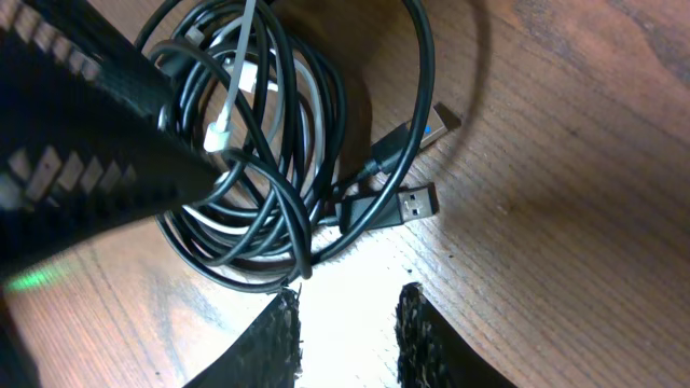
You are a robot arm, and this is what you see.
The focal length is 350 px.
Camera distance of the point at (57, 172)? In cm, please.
about 6.8 cm
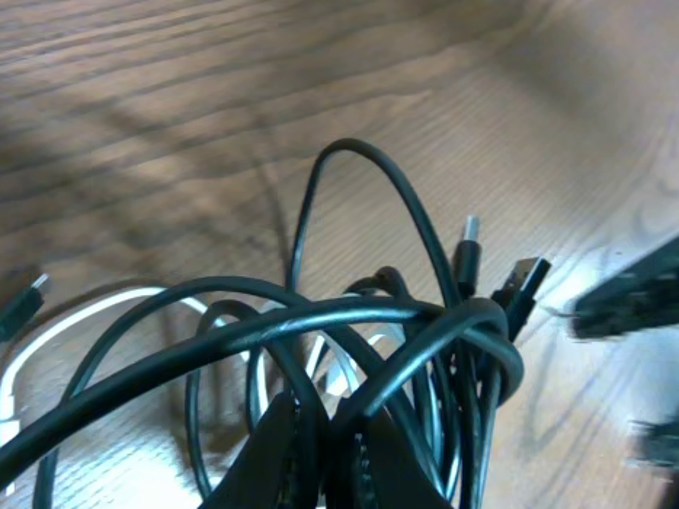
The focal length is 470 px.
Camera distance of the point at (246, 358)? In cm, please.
about 20.8 cm
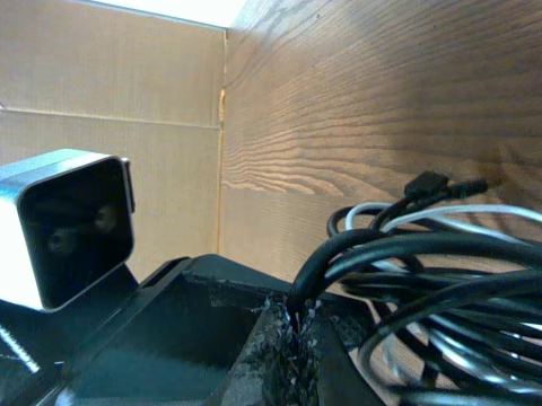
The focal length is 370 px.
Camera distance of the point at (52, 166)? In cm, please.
about 11.8 cm
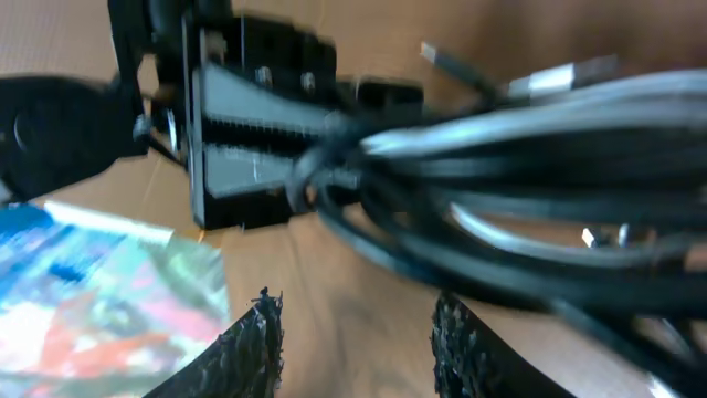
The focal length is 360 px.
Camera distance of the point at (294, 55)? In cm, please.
about 17.1 cm
